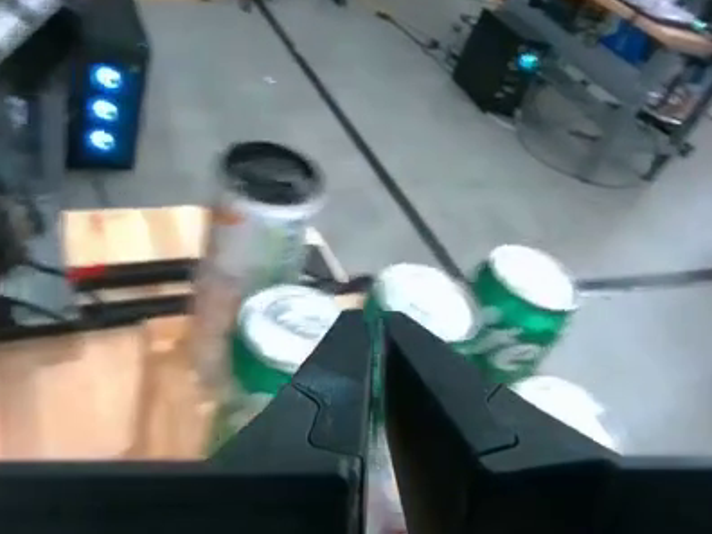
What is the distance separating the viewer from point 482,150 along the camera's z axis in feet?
9.835

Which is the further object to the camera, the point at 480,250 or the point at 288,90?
the point at 288,90

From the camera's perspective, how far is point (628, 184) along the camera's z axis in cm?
321.0

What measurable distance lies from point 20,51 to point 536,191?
2811 mm

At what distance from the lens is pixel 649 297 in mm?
2445

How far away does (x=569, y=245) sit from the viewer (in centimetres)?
256.1

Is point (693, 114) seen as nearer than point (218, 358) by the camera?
No

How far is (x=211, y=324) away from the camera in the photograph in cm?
33.5

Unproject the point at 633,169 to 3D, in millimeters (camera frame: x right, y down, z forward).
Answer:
(1578, -556, 3360)

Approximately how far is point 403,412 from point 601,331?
2298 millimetres

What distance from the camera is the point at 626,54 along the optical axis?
3.260 m

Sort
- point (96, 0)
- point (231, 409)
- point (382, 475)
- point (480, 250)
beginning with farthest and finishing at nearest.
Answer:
1. point (480, 250)
2. point (96, 0)
3. point (231, 409)
4. point (382, 475)

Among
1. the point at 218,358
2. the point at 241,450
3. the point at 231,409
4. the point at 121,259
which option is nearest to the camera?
the point at 241,450

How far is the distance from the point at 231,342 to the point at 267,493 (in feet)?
0.792

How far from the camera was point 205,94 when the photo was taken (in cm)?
259.7

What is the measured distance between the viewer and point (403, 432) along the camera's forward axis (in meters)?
0.088

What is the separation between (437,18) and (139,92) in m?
3.175

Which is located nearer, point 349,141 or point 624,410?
point 624,410

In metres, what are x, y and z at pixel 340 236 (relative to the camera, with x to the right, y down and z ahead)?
(-0.059, -0.114, 2.143)

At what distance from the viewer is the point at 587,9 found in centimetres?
337.9

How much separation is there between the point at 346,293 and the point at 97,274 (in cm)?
27.5

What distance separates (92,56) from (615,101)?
260.3 cm

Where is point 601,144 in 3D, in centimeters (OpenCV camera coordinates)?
(130.0, -65.2, 312.4)
